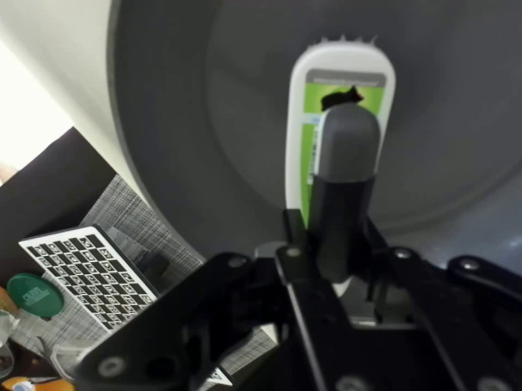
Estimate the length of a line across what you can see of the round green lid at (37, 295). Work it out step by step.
Real size ≈ 9.2 cm
Edges: (8, 281), (62, 308)
Size in pixels = √((62 − 8)² + (308 − 281)²) = 60 px
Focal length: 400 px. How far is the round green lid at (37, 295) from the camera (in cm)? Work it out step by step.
Distance from the camera = focal length × real size / size in pixels = 400 × 9.2 / 60 = 61.3 cm
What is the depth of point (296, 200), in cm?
17.4
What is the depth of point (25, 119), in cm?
134.4
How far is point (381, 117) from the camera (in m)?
0.151
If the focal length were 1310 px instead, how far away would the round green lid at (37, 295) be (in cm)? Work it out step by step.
Distance from the camera = focal length × real size / size in pixels = 1310 × 9.2 / 60 = 200.9 cm
